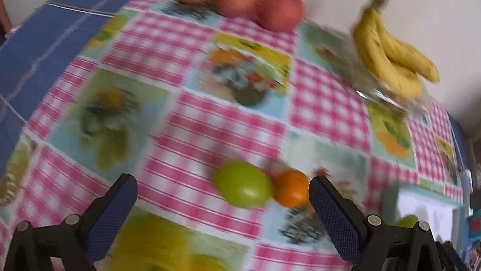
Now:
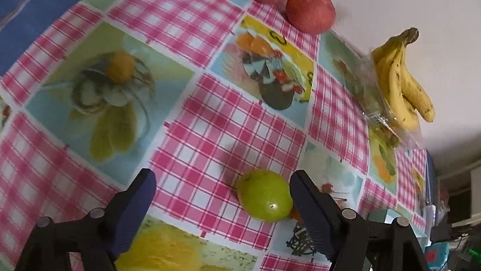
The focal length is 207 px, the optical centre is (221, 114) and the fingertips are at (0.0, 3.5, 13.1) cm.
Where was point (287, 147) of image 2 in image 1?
[266, 139]
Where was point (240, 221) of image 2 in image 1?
[227, 212]
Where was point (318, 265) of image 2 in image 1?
[323, 254]
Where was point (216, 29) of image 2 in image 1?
[188, 53]
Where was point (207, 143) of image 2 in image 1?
[188, 146]
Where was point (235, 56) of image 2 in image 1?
[206, 71]
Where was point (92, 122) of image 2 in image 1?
[96, 144]
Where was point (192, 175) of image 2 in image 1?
[178, 174]
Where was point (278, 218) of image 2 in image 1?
[260, 205]
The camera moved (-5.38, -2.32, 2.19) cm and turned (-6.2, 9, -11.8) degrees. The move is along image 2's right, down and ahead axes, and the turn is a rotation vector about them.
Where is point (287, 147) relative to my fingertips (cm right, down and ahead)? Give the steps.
In image 1: (266, 139)
Lens distortion: small
Corrected for the turn = (266, 139) rotated by (6.2, -9, 11.8) degrees = (229, 121)
Shift in x = 229 - 287 = -58 px
Pixels from centre = 229 - 221 = 8 px
Depth = (focal length · move right - pixels from centre · move ahead) / shift = (207 · (-5.38) - 8 · 2.19) / (-58) = (-1113.66 - 17.52) / (-58) = -1131.18 / (-58) = 19.5 cm
Right of the camera ≈ 6.6 cm
Down from the camera ≈ 3.3 cm
Offset = (right, down, depth) - fingertips = (6.6, 3.3, 19.5) - (0.0, 3.5, 13.1) = (6.6, -0.2, 6.4) cm
Between the fingers? no
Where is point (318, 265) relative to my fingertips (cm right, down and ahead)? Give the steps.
In image 1: (323, 254)
Lens distortion: too large to triangulate
Depth by eye ≈ 15.7 cm
Right of the camera ≈ 10.2 cm
Down from the camera ≈ 15.9 cm
Offset = (right, down, depth) - fingertips = (10.2, 15.9, 15.7) - (0.0, 3.5, 13.1) = (10.2, 12.4, 2.6) cm
Between the fingers? no
